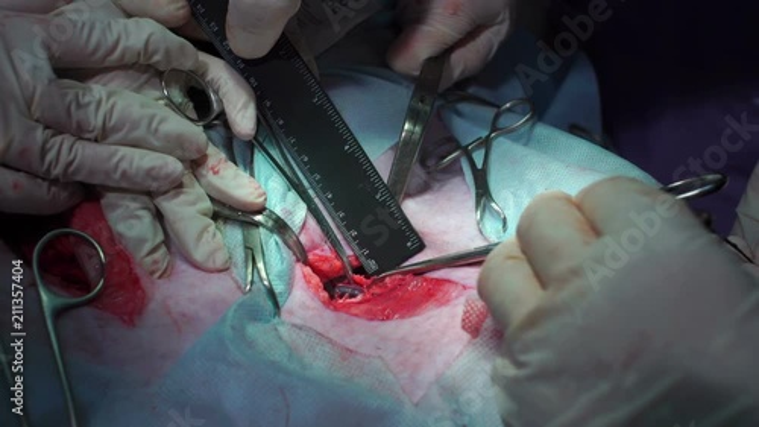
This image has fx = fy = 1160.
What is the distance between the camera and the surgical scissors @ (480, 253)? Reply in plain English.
54.0 cm.
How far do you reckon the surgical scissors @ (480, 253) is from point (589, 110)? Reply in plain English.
My estimate is 18.1 cm.
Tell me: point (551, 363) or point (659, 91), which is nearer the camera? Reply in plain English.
That would be point (551, 363).
